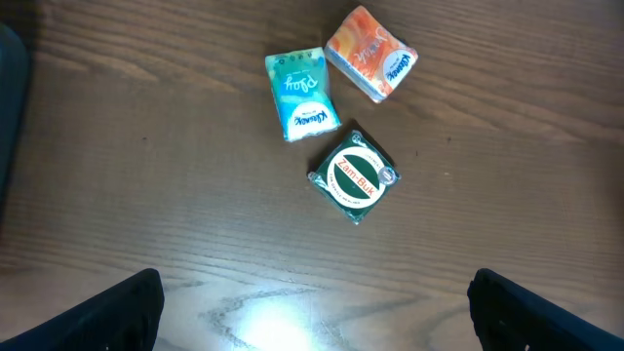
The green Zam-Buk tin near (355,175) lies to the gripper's right.
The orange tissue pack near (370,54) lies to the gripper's right.
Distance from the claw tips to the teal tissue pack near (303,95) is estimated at 0.207 meters.
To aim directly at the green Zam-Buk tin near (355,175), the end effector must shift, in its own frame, down.
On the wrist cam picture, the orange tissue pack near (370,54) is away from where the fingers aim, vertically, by 0.046 meters up.
